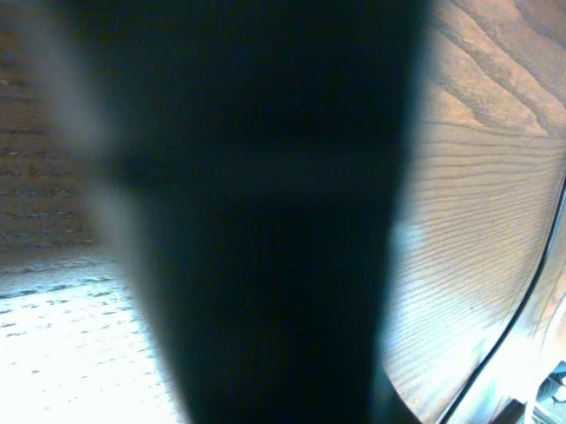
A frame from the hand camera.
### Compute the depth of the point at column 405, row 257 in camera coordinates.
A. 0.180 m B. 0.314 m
A

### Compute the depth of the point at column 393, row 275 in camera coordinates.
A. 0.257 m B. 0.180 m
B

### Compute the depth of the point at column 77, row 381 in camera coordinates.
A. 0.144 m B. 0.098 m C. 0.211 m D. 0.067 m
B

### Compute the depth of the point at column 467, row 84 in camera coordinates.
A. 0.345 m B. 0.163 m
B

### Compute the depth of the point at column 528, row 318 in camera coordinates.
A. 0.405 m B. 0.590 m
A

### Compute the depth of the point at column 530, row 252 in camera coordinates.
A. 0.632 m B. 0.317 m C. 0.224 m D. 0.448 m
B

